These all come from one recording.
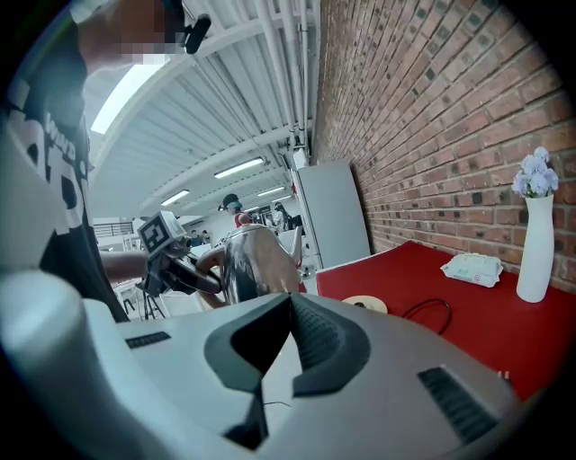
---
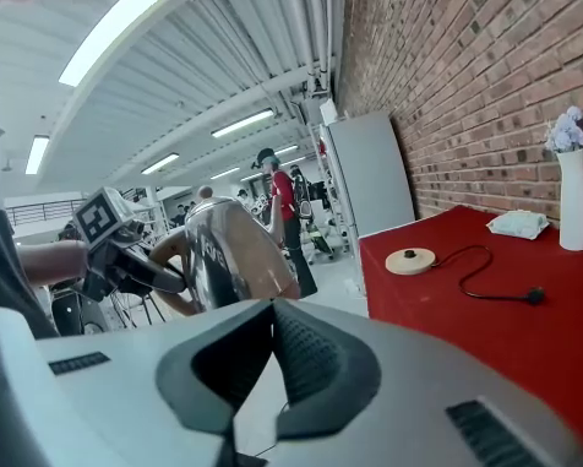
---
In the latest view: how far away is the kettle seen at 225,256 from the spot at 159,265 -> 0.11 m
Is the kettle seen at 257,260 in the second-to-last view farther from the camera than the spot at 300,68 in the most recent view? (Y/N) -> N
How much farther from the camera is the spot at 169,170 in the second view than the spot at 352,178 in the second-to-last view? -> 2.55 m
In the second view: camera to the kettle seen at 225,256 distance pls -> 0.23 m
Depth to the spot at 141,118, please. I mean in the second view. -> 2.02 m
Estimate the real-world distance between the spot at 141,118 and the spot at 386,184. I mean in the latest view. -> 3.49 m
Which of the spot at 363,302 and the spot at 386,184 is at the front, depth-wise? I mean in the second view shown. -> the spot at 386,184
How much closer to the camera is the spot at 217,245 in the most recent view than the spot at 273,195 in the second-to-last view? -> 3.71 m
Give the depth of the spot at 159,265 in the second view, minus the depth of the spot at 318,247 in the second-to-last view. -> -1.02 m
